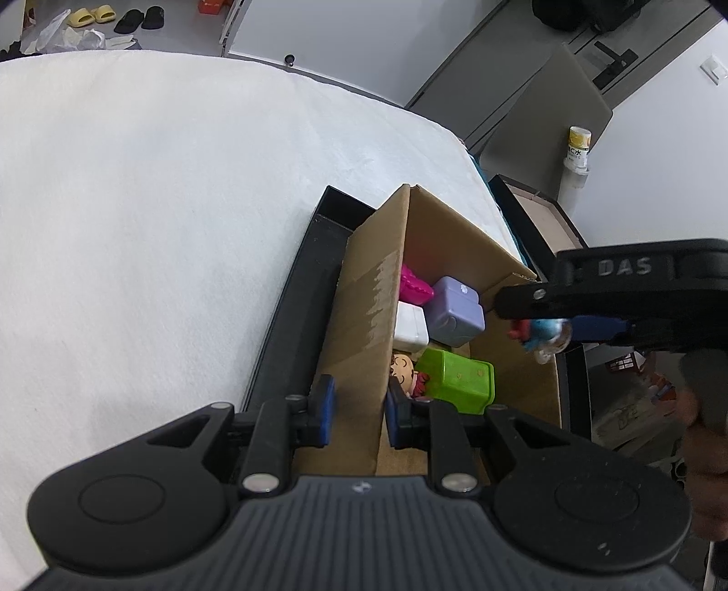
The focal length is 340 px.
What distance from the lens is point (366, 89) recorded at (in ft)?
4.340

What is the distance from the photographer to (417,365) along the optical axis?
238 millimetres

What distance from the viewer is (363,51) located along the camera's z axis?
3.690 ft

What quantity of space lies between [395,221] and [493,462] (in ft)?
0.485

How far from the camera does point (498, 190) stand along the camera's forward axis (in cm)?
58.1

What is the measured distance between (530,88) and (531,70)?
21.40 inches

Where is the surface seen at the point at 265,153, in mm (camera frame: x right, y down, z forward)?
(-93, -148, 301)

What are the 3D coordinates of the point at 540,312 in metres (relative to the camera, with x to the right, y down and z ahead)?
(0.079, 0.003, 0.134)

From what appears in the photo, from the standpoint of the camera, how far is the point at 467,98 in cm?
113.3

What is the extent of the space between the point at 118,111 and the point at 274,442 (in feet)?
1.132

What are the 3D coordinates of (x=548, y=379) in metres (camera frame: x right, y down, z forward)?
(0.132, 0.053, 0.209)

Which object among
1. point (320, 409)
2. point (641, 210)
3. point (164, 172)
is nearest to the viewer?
point (320, 409)

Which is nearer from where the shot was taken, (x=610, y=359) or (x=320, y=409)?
(x=320, y=409)

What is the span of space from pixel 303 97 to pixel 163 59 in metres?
0.198

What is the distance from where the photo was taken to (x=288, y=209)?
0.284 metres

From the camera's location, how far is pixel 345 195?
28.2 centimetres

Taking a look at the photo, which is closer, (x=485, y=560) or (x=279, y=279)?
(x=485, y=560)

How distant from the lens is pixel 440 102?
1.263 meters

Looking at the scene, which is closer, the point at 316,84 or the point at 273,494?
the point at 273,494

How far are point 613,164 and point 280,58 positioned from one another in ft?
4.122

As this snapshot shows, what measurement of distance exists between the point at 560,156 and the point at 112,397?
989 millimetres

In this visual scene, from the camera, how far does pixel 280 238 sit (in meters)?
0.266

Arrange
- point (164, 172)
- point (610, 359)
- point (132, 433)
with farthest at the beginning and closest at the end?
point (610, 359) > point (164, 172) > point (132, 433)
